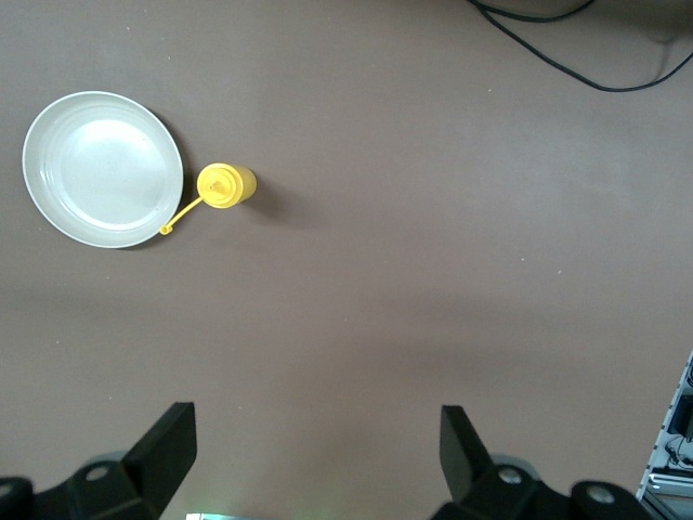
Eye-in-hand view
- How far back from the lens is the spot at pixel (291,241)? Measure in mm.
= 597
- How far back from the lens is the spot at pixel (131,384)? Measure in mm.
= 621
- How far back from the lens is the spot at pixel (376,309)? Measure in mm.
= 629
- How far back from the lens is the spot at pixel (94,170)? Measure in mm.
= 553
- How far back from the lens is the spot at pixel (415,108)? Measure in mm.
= 576
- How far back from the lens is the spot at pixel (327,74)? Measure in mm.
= 557
